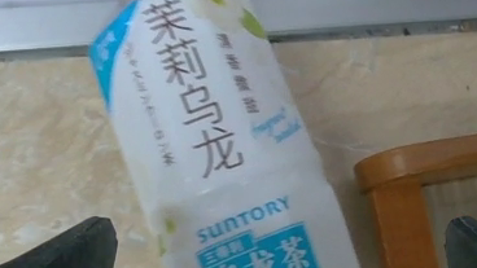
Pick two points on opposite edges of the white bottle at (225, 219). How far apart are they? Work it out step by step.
Actual size ≈ 5.6 cm
Edge pixels: (160, 247), (324, 177)
Apparent size = √((324 − 160)² + (247 − 177)²) = 178 px
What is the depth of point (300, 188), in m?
0.173
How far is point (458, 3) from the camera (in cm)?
26.3
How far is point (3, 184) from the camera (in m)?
0.219
